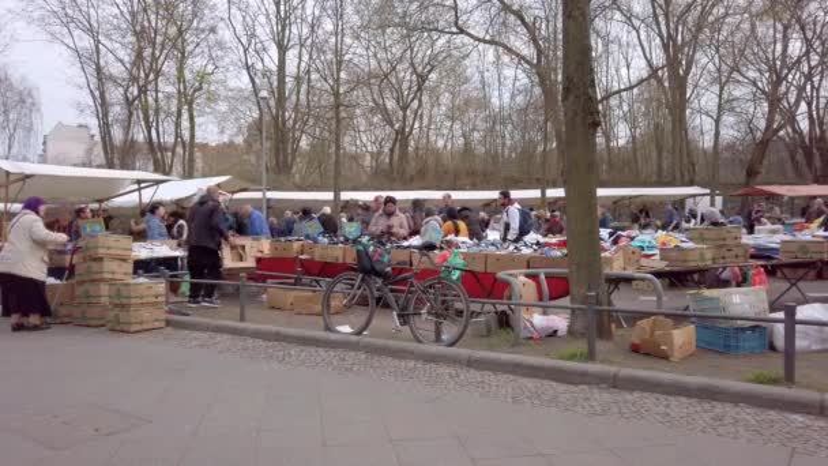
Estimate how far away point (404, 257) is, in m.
9.945
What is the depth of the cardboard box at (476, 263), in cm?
949.2
